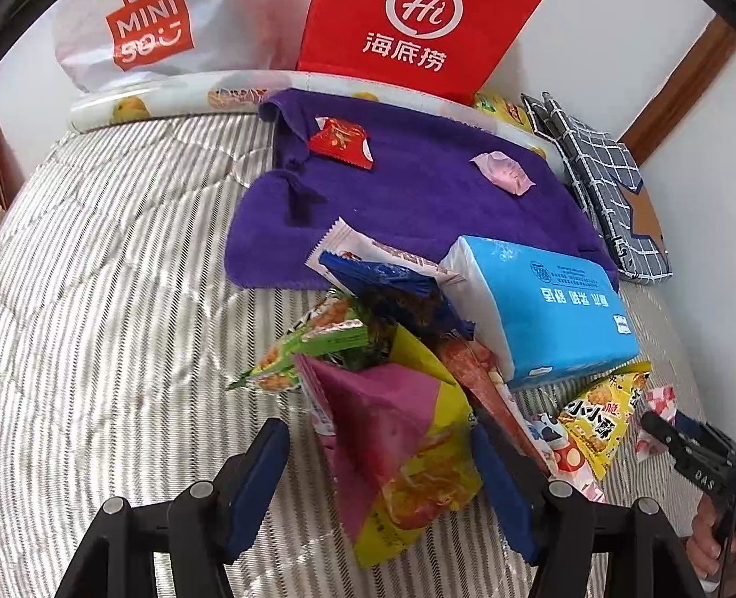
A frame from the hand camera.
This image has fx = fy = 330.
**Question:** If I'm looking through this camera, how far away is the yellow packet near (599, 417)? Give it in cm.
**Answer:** 17.1

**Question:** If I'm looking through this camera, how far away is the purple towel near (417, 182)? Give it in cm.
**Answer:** 28.5

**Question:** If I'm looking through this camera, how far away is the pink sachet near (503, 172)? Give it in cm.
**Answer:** 32.5

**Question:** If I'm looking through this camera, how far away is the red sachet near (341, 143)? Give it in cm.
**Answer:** 25.2

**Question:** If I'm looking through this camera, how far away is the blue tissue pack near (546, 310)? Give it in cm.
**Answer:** 16.1

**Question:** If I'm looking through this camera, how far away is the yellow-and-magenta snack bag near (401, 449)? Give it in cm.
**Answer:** 9.9

